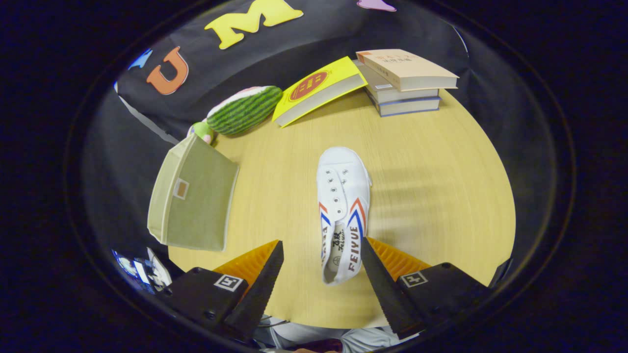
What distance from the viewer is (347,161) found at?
9.64 inches

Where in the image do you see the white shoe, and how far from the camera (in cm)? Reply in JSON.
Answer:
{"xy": [342, 211], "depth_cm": 21.0}

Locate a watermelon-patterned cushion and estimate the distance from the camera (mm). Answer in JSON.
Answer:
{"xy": [244, 110], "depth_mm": 395}

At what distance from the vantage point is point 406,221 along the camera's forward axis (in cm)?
21.7

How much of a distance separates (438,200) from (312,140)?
307 mm

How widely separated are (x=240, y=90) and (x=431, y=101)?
2.444ft

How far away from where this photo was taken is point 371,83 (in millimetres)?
270

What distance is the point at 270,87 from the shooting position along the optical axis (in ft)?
1.340

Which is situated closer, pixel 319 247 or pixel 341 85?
pixel 319 247

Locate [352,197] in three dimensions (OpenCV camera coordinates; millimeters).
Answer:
(47, 31, 218)

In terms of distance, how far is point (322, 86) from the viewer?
316mm

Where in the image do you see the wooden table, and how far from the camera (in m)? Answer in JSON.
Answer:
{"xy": [441, 196], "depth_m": 0.209}

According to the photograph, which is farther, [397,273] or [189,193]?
[189,193]

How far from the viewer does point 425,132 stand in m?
0.268

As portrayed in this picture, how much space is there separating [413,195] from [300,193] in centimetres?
21.2

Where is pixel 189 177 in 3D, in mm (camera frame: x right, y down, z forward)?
(-274, -3, 250)

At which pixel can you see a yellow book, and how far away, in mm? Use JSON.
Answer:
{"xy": [319, 90], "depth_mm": 314}

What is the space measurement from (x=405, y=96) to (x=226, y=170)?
1.586 ft

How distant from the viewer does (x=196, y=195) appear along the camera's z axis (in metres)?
0.267

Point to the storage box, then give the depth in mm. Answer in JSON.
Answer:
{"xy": [194, 201], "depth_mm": 257}

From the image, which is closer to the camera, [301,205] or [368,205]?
[368,205]

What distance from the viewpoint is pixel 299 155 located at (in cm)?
35.9
